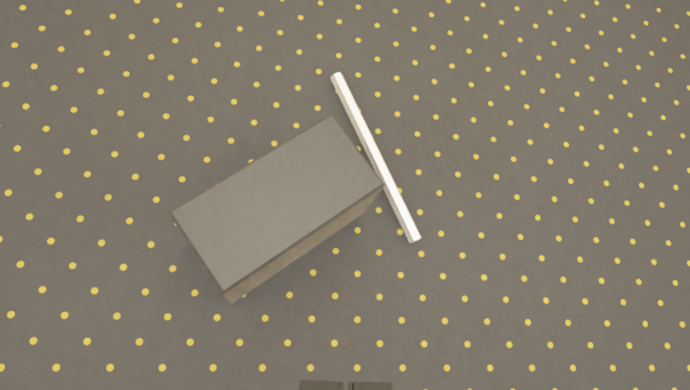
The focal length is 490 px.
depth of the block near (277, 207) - 15 centimeters
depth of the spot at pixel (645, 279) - 20 centimeters
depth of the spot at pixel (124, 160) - 18 centimeters
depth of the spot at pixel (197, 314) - 17 centimeters
